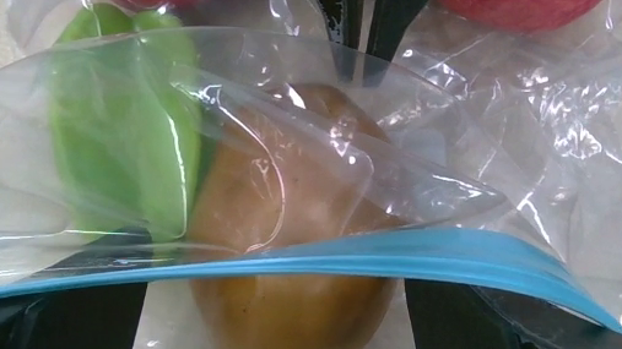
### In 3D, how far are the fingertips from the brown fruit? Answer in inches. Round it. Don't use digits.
One inch

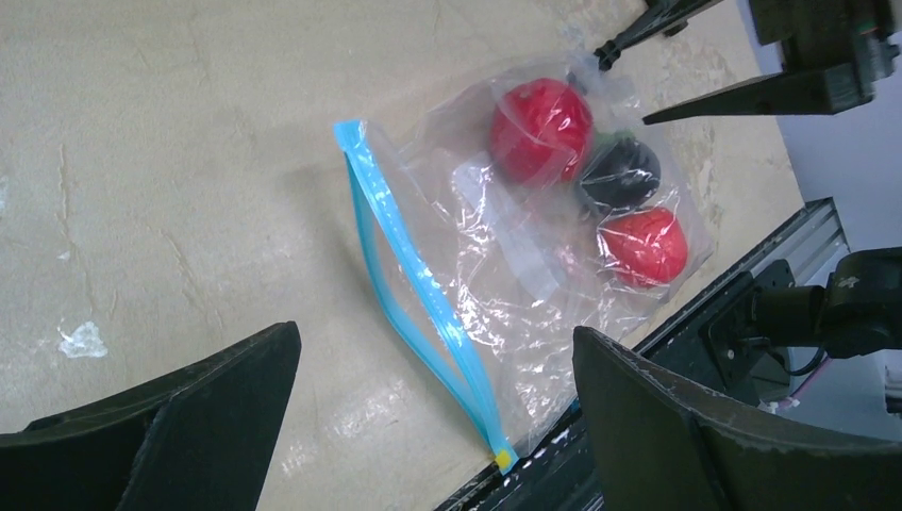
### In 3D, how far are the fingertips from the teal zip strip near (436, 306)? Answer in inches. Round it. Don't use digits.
Four inches

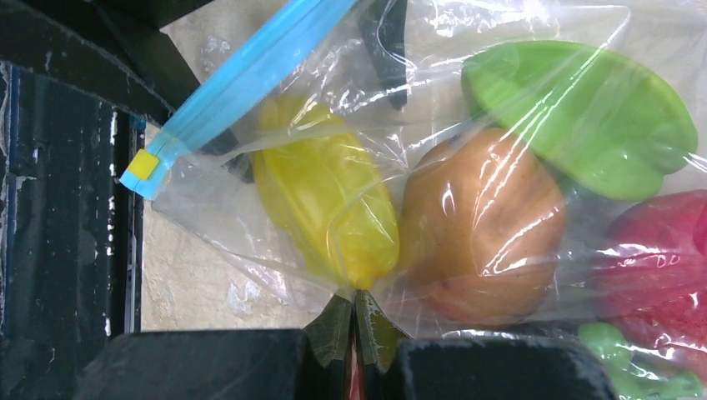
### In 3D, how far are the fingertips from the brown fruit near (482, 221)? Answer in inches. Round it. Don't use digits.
Two inches

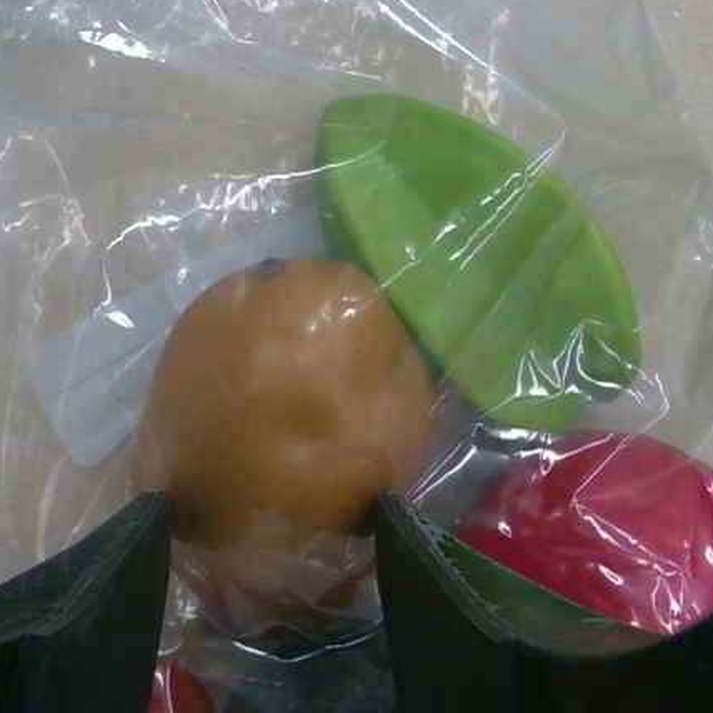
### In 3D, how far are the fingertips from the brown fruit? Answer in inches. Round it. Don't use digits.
One inch

